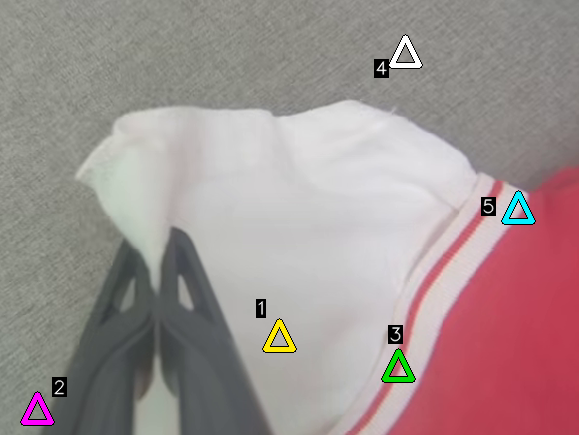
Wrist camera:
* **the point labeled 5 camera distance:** 0.192 meters
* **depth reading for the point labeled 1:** 0.163 meters
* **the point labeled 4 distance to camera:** 0.209 meters
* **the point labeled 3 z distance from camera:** 0.176 meters
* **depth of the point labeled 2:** 0.159 meters
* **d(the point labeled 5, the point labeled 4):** 0.072 meters
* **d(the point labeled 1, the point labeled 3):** 0.042 meters
